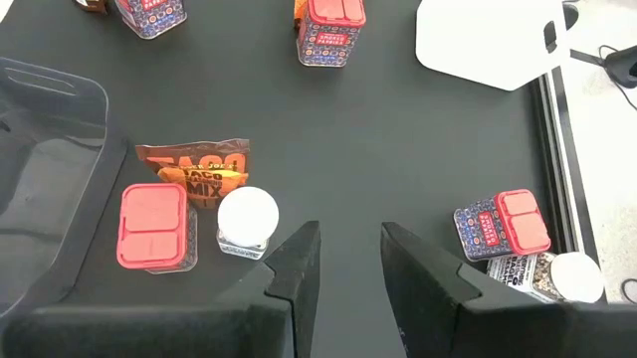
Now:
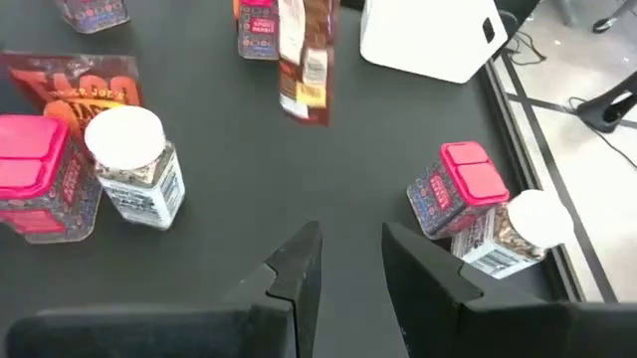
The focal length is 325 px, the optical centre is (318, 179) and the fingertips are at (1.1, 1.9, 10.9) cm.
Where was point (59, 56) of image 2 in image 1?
[186, 144]
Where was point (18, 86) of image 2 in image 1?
[148, 164]
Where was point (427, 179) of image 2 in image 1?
[476, 213]
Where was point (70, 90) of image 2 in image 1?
[190, 166]
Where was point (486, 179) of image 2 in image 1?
[533, 229]
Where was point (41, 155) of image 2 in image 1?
[174, 227]
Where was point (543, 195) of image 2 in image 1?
[581, 258]
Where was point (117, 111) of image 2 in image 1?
[239, 193]
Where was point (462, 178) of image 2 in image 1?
[513, 229]
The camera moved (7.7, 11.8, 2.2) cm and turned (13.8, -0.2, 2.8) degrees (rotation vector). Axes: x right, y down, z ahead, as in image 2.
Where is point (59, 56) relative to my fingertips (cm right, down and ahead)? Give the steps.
In image 1: (186, 144)
Lens distortion: small
Without the rotation = (186, 144) rotated by (-13.8, 0.2, -2.8) degrees = (187, 229)
Parallax in y = 229 − 56 = 173 px
Pixels from centre = 229 − 179 = 50 px
Depth = (focal length × move down − pixels from centre × move ahead) / parallax = (325 × 11.8 − 50 × 2.2) / 173 = (3835 − 110) / 173 = 3725 / 173 = 21.5 cm
Right of the camera ≈ -17.4 cm
Down from the camera ≈ -8.4 cm
Offset = (right, down, depth) − fingertips = (-17.4, -8.4, 21.5) − (1.1, 1.9, 10.9) = (-18.5, -10.3, 10.6) cm
Between the fingers? no
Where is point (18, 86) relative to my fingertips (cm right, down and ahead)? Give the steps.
In image 1: (148, 164)
Lens distortion: small
Without the rotation = (148, 164) rotated by (-13.8, 0.2, -2.8) degrees = (147, 252)
Parallax in y = 252 − 86 = 166 px
Pixels from centre = 252 − 179 = 73 px
Depth = (focal length × move down − pixels from centre × move ahead) / parallax = (325 × 11.8 − 73 × 2.2) / 166 = (3835 − 160.6) / 166 = 3674.4 / 166 = 22.1 cm
Right of the camera ≈ -20.7 cm
Down from the camera ≈ -6.5 cm
Offset = (right, down, depth) − fingertips = (-20.7, -6.5, 22.1) − (1.1, 1.9, 10.9) = (-21.8, -8.4, 11.2) cm
Between the fingers? no
